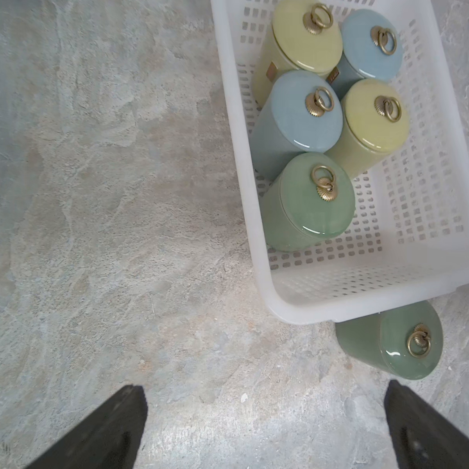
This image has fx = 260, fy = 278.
Laterally, the white basket at (411, 249) lies away from the gripper tips by eighteen centimetres to the right.
Aligning the TCP with the green canister at (395, 339) requires a shift to the right.
The camera sees the green canister at (395, 339) at a depth of twenty-five centimetres.
Along the camera's viewing axis, the white basket at (411, 249) is thirty-two centimetres out.
